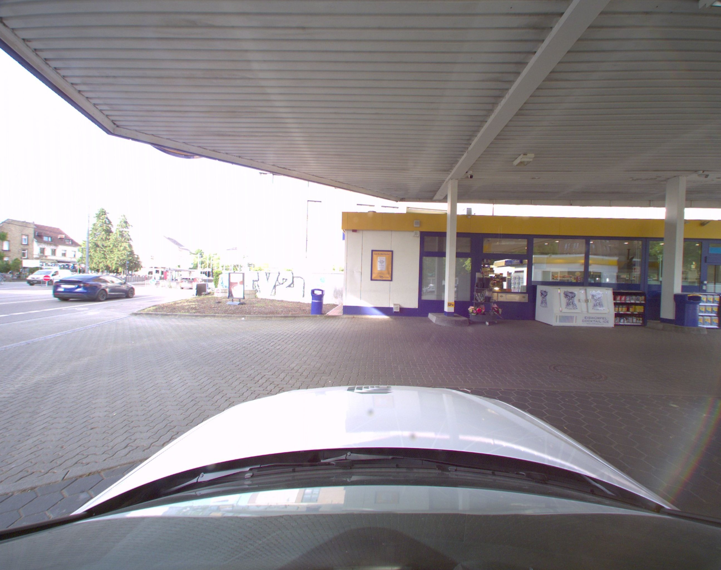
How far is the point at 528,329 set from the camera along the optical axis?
7573 mm

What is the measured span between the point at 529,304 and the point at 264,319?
911cm

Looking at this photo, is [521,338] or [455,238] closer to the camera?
[521,338]

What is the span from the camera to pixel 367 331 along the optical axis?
23.7ft

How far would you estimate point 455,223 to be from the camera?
837cm

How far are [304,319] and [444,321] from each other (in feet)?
15.1

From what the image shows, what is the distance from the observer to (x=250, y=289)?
63.1ft

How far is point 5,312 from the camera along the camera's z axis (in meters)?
11.6

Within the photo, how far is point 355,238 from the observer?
30.8 feet

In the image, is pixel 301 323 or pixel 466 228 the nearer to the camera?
pixel 301 323

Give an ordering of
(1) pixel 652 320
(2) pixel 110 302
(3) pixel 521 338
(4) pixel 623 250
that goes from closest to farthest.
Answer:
(3) pixel 521 338
(1) pixel 652 320
(4) pixel 623 250
(2) pixel 110 302

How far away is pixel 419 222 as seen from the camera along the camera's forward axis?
9.19 metres

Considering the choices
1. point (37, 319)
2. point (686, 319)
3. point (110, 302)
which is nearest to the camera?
point (686, 319)

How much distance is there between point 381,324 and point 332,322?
158 cm

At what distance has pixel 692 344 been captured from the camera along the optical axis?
6386mm

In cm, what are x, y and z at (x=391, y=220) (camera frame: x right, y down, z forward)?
(89, -212, 925)

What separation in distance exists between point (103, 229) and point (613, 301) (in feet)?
292

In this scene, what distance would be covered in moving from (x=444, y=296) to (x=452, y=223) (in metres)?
2.48

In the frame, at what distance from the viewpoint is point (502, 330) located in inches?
292

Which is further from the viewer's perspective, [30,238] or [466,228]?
[30,238]

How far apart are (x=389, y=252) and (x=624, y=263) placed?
12844mm

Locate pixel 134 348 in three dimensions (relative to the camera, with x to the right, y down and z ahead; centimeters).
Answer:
(-524, 145, 611)

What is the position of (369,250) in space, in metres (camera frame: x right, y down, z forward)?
(0.15, -1.14, 9.37)
